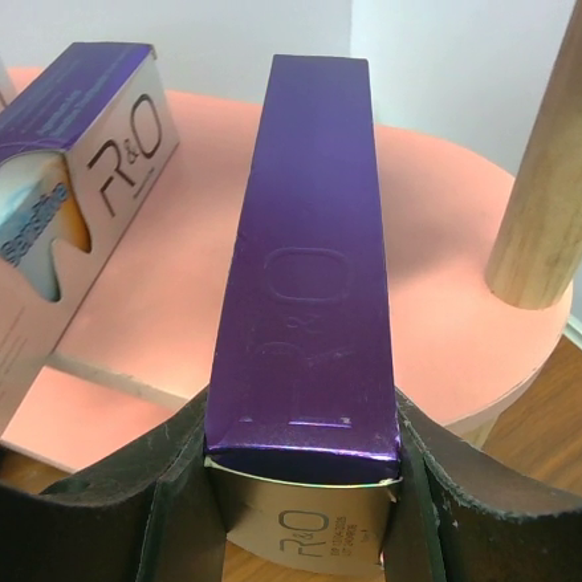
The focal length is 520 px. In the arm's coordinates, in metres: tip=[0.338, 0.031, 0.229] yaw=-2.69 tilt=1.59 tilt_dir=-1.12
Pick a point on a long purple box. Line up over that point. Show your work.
Long purple box: at (301, 410)
Spot straight below the gripper: (302, 388)
Error right in the picture ≈ 0.002 m
Error up in the picture ≈ -0.028 m
Picture right, in the arm's axes = (cos(yaw), sin(yaw)) = (cos(-2.69), sin(-2.69)) = (-0.900, -0.436)
Picture up, in the arm's axes = (-sin(yaw), cos(yaw)) = (0.436, -0.900)
Move = error right · picture right + error up · picture up = 0.002 · (-0.900, -0.436) + (-0.028) · (0.436, -0.900) = (-0.014, 0.024) m
New position = tip + move = (0.338, 0.031) + (-0.014, 0.024) = (0.324, 0.055) m
Length of the move = √((-0.014)² + 0.024²) = 0.028 m
Lined up before moving (within 0.02 m)? 0.028 ≥ 0.02, so no
